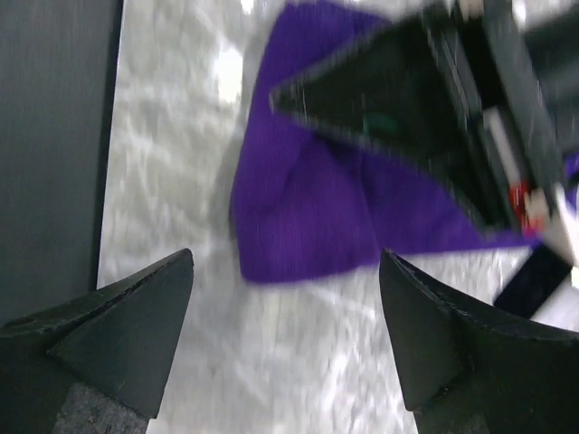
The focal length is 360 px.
how far away is pixel (118,330) from the camera in this shot
3.5 in
Can you tell if pixel (82,234) is more than 4.2 in away from the camera? Return a boolean.
True
Estimate how far from the lens pixel (7,195) is.
6.4 in
How distant is pixel (553,316) from pixel (64,238)?
9.0 in
Does the gap between the lens and pixel (64,238) exceed 10 in? Return a boolean.
False
Give an estimate of the distance between pixel (118,330) and pixel (7,195).
4.8 in
Based on this photo, what's the distance between pixel (82,234) and pixel (92,263)?
0.7 in
what depth is pixel (553,316) at
5.8 in
